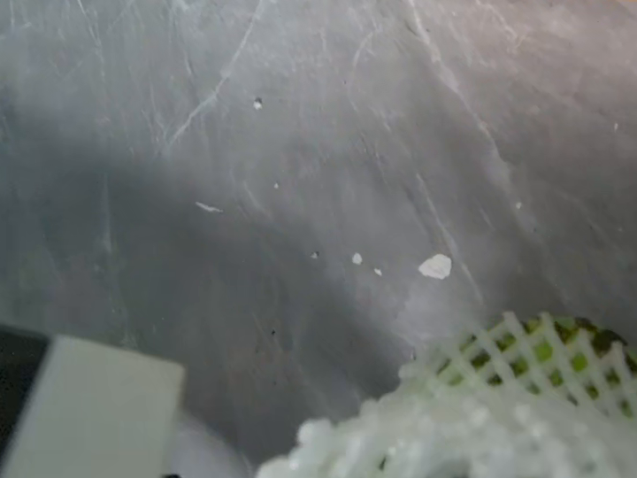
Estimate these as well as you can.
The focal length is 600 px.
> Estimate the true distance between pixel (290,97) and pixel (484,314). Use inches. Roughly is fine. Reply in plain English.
Measured in 3D, the distance from pixel (290,97) to pixel (484,314) is 5 in.
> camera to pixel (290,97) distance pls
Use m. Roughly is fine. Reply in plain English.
Relative to the camera, pixel (290,97) sits at a depth of 0.28 m.
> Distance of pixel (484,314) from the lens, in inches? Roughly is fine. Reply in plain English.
The camera sees pixel (484,314) at a depth of 8 in.
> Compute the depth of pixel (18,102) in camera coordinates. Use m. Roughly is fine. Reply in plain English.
Along the camera's viewing axis, pixel (18,102) is 0.42 m out.
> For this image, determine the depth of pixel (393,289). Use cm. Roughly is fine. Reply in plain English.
The depth of pixel (393,289) is 23 cm.
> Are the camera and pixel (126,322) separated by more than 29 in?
no
